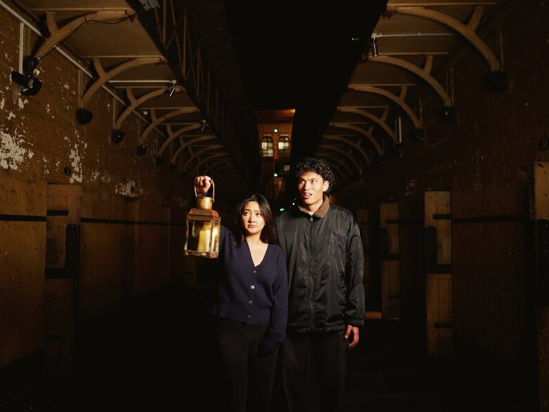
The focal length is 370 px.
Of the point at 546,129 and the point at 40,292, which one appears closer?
the point at 546,129

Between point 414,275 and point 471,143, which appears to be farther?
point 414,275

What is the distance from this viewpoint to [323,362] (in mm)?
2574

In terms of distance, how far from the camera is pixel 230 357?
230 centimetres

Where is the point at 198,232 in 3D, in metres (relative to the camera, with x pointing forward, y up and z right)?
(1.84, -0.13, -0.38)

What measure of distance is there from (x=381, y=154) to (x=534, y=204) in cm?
502

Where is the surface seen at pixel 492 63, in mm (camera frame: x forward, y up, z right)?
(3804, 1432, 2194)

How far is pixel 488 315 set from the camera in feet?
13.4

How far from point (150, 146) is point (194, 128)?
1.15 meters

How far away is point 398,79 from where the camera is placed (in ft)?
18.0

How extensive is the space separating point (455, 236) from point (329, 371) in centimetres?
306

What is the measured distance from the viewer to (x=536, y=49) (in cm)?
329

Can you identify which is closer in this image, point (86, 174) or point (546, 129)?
point (546, 129)

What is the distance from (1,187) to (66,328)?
5.40 feet

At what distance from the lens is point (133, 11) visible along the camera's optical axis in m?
3.58

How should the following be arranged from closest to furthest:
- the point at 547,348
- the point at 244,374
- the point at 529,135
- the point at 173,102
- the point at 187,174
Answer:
the point at 244,374, the point at 547,348, the point at 529,135, the point at 173,102, the point at 187,174

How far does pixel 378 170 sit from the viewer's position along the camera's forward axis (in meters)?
8.53

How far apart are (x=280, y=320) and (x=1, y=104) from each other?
11.1 ft

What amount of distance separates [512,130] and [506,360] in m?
2.27

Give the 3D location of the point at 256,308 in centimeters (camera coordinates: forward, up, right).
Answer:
(236, -65, -12)

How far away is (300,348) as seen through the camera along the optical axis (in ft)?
8.45

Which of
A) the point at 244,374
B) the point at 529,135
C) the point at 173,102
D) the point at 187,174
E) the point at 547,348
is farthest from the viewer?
the point at 187,174

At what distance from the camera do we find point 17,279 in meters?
3.82
